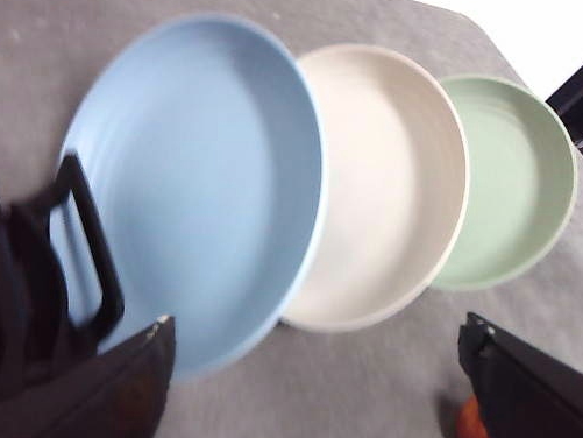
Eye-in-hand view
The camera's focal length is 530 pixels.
<question>the depth at the blue plate at column 200, row 178?
(A) 12.8 in
(B) 6.1 in
(C) 4.2 in
(D) 8.9 in</question>
<answer>(A) 12.8 in</answer>
<question>checking depth order, pixel column 1, row 412 or pixel column 568, row 5 nearer the camera?
(A) pixel column 568, row 5
(B) pixel column 1, row 412</question>
<answer>(B) pixel column 1, row 412</answer>
<question>What is the depth value of pixel column 186, row 316?
(A) 11.7 in
(B) 20.0 in
(C) 6.8 in</question>
<answer>(A) 11.7 in</answer>
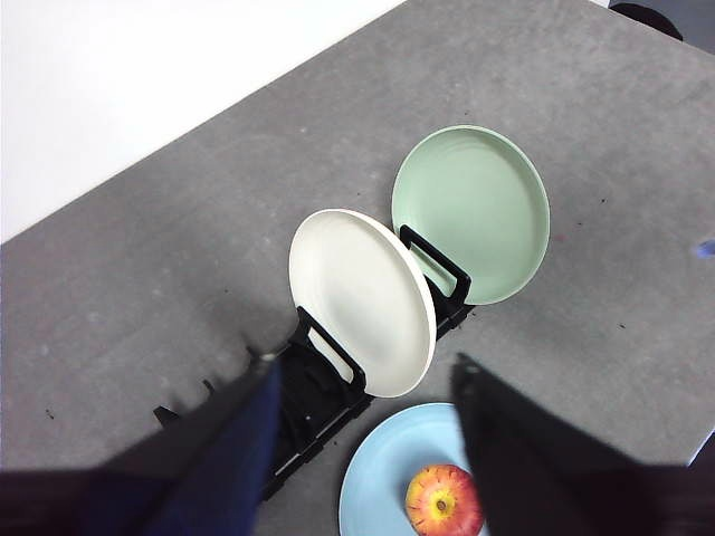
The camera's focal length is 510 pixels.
<question>the depth at pixel column 382, row 463?
(A) 20.4 in
(B) 90.1 in
(C) 33.4 in
(D) 54.9 in</question>
<answer>(A) 20.4 in</answer>
<question>checking depth order, pixel column 331, row 155 or the rack at column 325, row 395 nearer the camera?
(A) pixel column 331, row 155
(B) the rack at column 325, row 395</question>
<answer>(B) the rack at column 325, row 395</answer>
<question>What is the depth value of the apple at column 444, row 500?
(A) 17.2 in
(B) 28.7 in</question>
<answer>(A) 17.2 in</answer>
